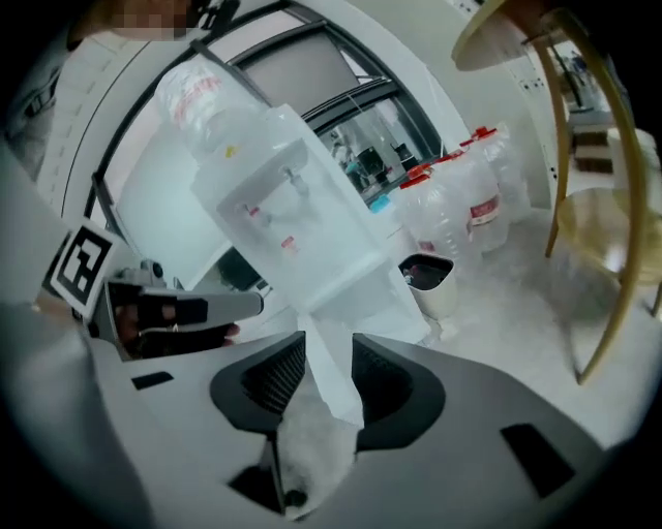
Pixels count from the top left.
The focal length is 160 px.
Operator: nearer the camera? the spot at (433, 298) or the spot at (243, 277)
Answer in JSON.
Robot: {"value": "spot at (433, 298)"}
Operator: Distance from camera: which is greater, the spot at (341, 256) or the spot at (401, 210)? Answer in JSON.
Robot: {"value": "spot at (401, 210)"}
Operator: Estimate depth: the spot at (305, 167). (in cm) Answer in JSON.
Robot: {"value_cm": 32.1}
